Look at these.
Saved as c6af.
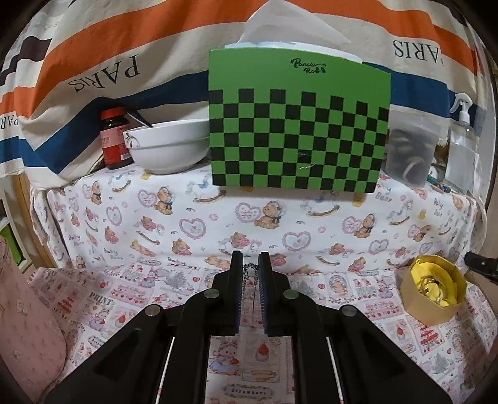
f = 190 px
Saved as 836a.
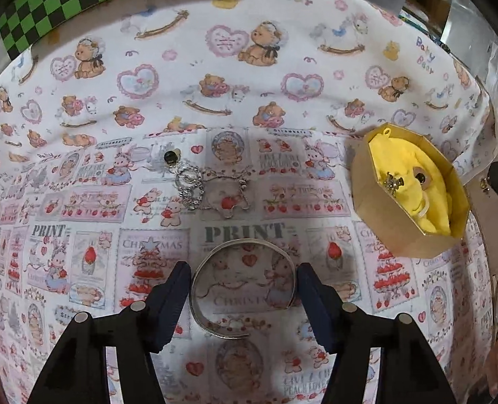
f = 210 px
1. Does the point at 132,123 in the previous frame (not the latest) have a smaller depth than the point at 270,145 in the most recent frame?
Nope
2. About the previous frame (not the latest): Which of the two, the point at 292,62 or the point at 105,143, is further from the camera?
The point at 105,143
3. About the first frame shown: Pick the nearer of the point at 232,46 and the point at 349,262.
The point at 232,46
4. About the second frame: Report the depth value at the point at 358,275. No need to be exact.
0.12 m
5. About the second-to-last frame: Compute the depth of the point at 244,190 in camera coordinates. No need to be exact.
0.21 m
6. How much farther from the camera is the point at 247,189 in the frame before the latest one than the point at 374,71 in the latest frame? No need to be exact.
0.08 m
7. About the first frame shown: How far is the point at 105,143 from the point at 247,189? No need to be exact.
0.24 m
